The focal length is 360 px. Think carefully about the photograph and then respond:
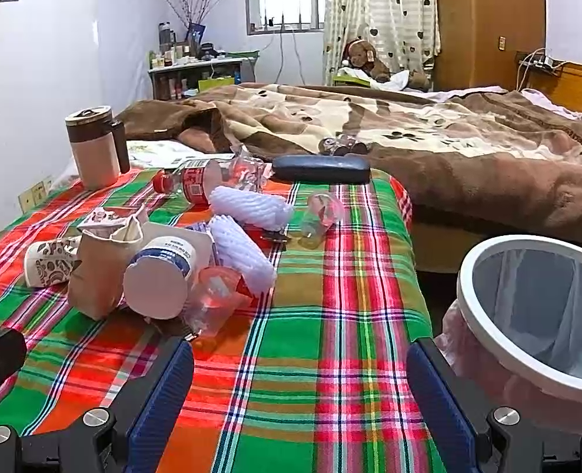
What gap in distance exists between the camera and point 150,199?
1.629 feet

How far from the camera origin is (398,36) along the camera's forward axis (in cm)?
237.5

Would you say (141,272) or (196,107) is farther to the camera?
(196,107)

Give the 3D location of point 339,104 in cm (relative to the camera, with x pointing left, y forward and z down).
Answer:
(-19.1, 138.1, -53.1)

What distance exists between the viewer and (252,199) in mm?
380

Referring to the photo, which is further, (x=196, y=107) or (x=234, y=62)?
(x=234, y=62)

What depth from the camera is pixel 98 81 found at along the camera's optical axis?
1.718 meters

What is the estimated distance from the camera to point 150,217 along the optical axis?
1.431ft

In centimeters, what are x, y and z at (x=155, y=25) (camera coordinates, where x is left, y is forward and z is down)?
(101.7, 224.9, -159.7)

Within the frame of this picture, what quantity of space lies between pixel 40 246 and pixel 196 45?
266.3 centimetres

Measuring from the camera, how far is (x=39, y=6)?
111.7 cm

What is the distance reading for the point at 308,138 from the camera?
3.208 feet

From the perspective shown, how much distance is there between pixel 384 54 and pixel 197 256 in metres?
2.707

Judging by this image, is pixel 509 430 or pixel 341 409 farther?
pixel 341 409

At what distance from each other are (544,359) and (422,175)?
45.7 cm

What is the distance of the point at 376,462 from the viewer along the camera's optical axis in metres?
0.162

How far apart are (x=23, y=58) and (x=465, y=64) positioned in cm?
238.4

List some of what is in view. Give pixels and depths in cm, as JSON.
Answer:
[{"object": "white-rimmed bin", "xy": [561, 327], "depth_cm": 35.1}]
